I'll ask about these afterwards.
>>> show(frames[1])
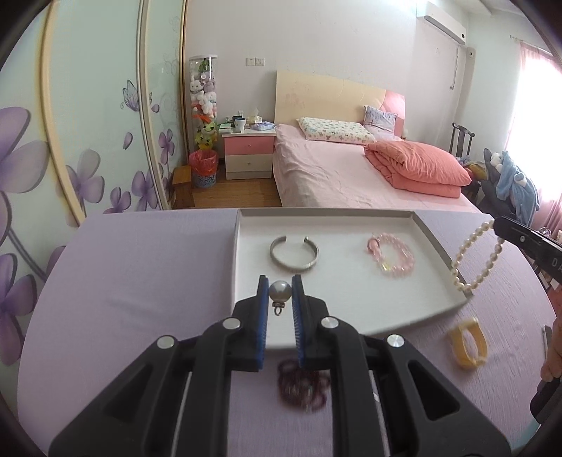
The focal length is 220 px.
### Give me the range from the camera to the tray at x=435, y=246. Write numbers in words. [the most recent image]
Two hundred ninety-seven millimetres.

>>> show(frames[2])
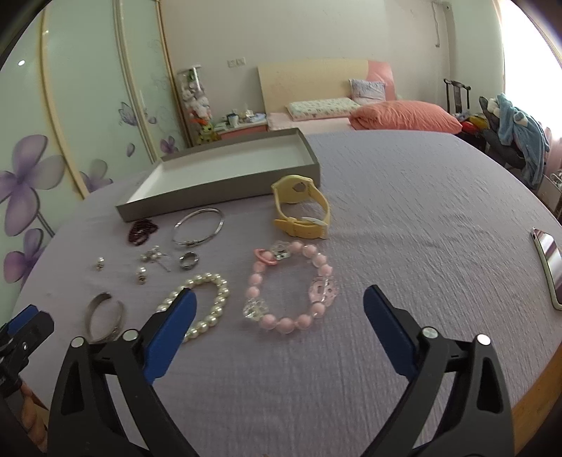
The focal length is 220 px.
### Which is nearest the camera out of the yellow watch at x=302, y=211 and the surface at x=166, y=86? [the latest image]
The yellow watch at x=302, y=211.

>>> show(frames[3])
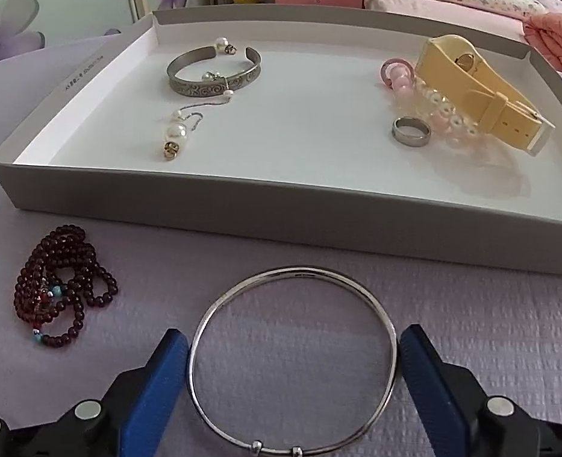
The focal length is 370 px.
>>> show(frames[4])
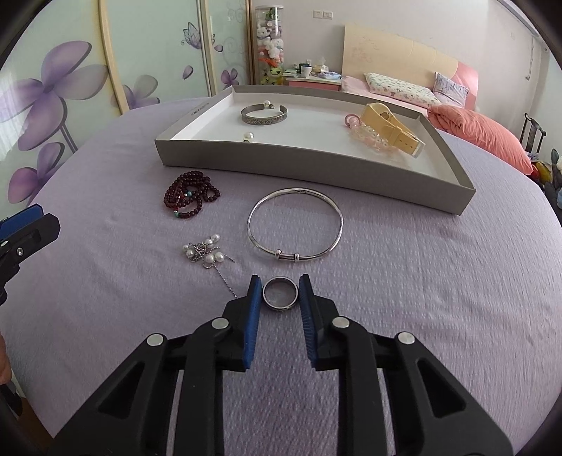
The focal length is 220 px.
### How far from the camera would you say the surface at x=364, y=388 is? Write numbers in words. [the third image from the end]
One hundred three millimetres.

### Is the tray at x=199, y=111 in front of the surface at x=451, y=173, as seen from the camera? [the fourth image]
No.

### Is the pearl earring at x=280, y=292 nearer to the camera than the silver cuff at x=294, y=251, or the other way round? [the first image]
The pearl earring.

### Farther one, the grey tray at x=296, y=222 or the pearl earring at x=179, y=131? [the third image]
The pearl earring.

